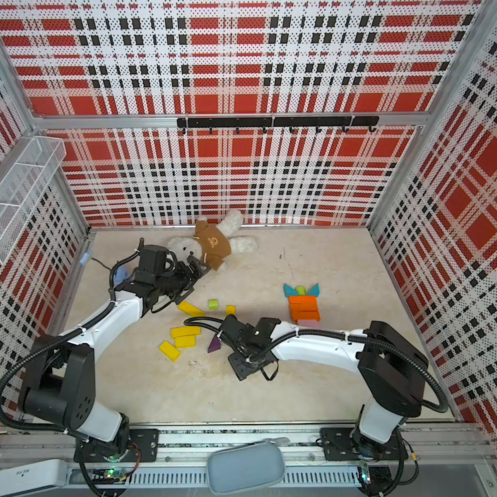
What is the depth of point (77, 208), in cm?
117.8
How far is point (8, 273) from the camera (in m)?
0.825
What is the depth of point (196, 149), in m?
1.016
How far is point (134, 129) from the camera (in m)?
0.953
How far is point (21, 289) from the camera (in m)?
0.879
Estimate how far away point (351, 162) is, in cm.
105.1
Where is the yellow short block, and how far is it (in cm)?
(181, 341), 91.5 cm
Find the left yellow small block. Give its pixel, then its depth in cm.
(170, 351), 90.6 cm
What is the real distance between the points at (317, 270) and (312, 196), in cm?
30.3
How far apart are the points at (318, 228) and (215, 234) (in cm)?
45.7
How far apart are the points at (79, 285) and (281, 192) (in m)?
0.822
